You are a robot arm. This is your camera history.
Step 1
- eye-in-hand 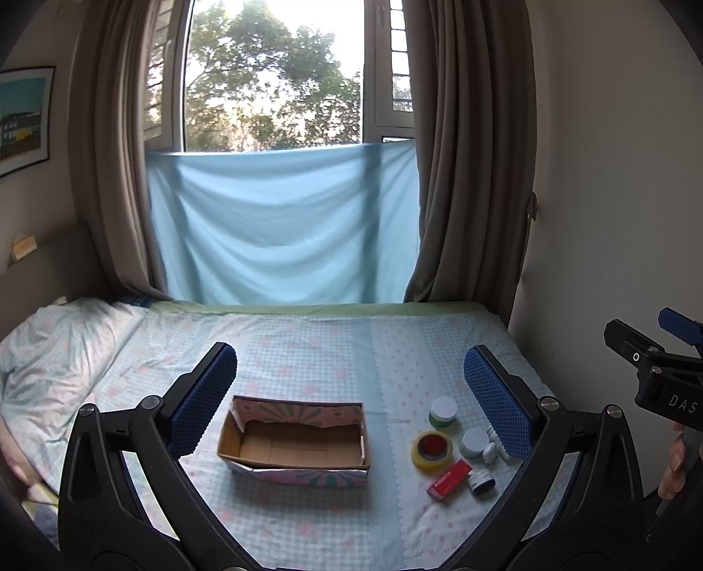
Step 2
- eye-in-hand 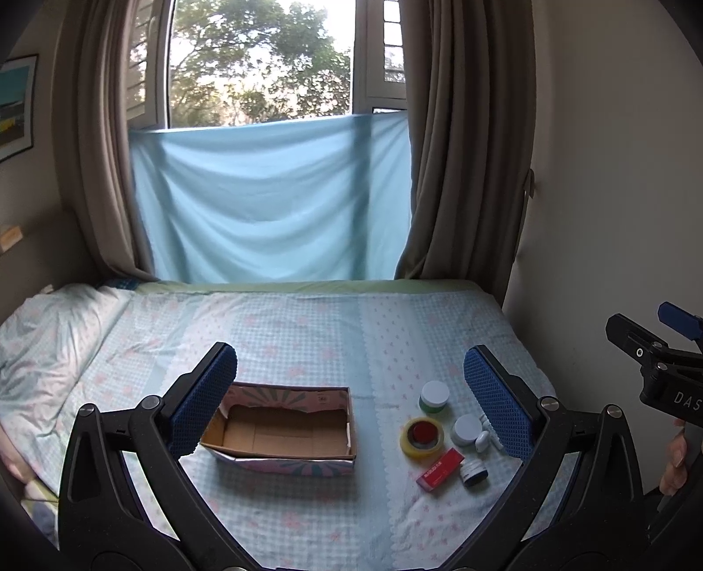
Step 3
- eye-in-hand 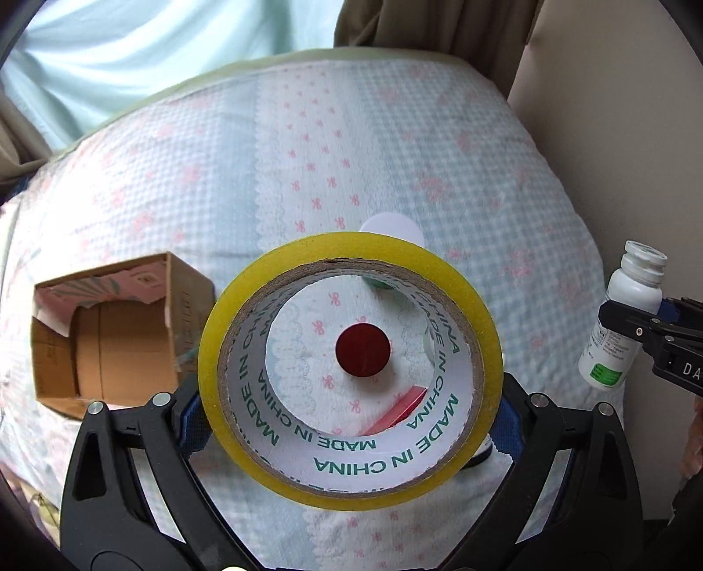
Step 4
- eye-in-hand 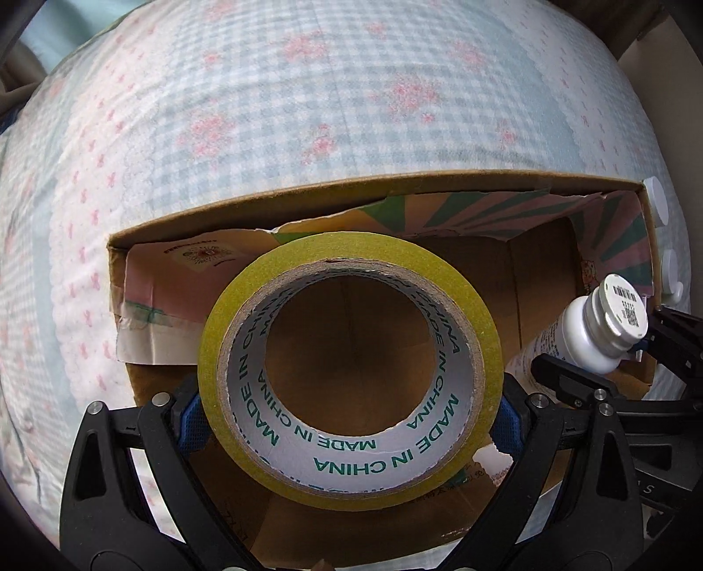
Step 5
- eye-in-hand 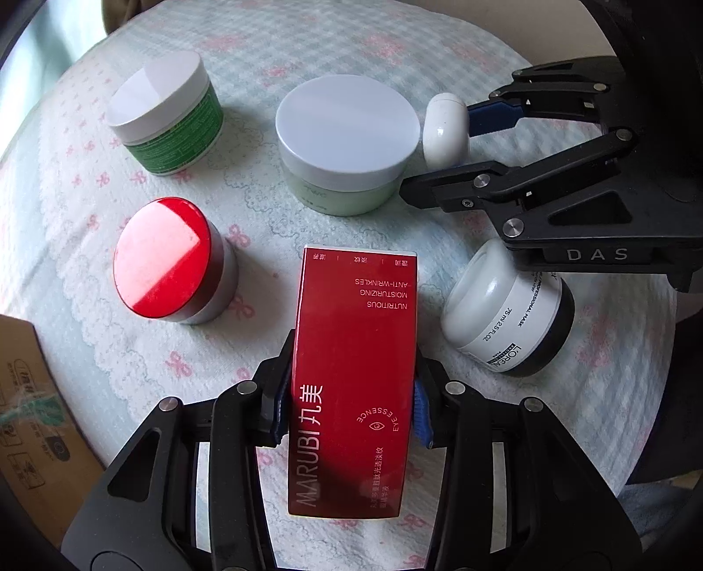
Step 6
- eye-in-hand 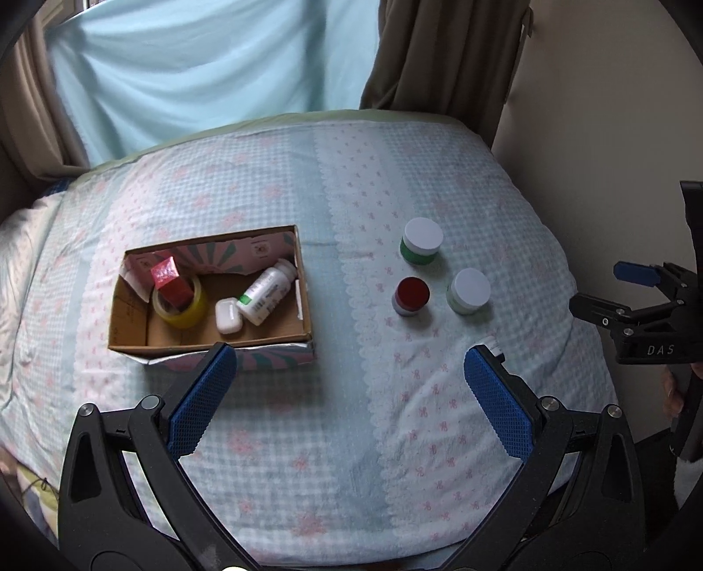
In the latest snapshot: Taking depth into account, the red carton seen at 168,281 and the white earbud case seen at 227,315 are 108 millimeters apart.
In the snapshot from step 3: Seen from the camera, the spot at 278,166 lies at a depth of 351 millimeters.
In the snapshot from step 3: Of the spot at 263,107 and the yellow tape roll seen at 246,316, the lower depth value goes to the yellow tape roll seen at 246,316.
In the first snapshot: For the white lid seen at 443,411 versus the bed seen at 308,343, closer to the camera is the white lid.
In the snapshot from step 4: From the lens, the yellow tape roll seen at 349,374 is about 171 millimeters away.
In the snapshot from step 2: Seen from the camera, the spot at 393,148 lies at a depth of 1008 millimeters.
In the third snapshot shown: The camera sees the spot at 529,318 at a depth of 288 millimeters.
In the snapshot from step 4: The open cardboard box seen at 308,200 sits 84 millimeters from the camera.
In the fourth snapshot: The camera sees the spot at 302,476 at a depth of 72 millimeters.
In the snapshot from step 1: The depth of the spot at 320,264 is 1240 millimeters.
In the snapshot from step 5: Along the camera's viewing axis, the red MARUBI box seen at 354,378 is 80 millimeters out.
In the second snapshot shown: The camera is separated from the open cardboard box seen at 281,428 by 537 millimeters.
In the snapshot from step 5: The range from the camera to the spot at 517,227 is 73 millimeters.
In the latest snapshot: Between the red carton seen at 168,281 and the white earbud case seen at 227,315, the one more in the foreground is the red carton.
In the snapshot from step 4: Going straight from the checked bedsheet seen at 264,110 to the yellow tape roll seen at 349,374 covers 205 millimeters.
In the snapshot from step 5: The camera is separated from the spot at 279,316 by 121 millimeters.
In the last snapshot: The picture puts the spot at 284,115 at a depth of 713 millimeters.
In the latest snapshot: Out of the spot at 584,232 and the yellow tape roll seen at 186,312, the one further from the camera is the spot at 584,232.
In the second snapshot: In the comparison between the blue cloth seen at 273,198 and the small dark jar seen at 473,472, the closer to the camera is the small dark jar.
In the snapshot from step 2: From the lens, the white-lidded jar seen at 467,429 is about 494 millimeters away.
